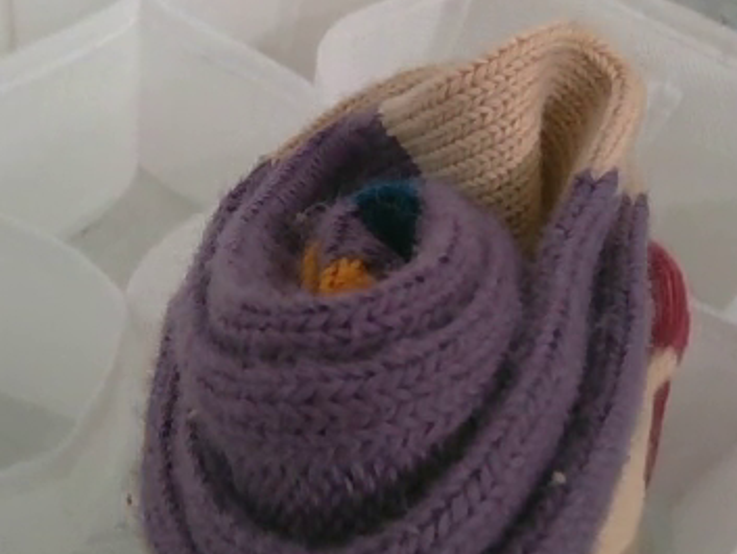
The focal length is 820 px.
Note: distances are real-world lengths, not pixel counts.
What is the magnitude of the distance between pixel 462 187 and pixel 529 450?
32 millimetres

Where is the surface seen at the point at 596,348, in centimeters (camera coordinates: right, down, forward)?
(2.0, 0.6, 7.2)

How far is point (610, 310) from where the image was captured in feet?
0.239

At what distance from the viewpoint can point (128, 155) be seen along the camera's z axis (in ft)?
0.798

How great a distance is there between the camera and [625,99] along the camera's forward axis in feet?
0.270

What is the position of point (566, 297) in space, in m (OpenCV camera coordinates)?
(0.017, 0.002, 0.071)

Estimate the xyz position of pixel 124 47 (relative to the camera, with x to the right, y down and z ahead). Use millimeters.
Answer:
(-64, -60, 210)

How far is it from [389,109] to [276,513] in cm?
4.4

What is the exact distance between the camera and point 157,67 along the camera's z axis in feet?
0.716

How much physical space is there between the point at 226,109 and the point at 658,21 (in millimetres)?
119

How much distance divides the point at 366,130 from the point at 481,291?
0.092ft

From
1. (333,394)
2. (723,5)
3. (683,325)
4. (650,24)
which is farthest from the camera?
(723,5)

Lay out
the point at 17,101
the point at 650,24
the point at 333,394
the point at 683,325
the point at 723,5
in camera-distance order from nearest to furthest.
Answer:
the point at 333,394 → the point at 683,325 → the point at 17,101 → the point at 650,24 → the point at 723,5

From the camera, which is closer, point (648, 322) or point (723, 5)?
point (648, 322)

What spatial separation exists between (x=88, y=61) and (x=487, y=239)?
16.0cm

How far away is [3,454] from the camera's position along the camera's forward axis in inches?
8.63

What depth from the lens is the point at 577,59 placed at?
0.086m

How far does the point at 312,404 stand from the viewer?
0.203ft

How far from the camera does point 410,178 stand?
86mm

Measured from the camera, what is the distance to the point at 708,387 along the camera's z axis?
19.8 cm

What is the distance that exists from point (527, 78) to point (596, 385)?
3.3 cm
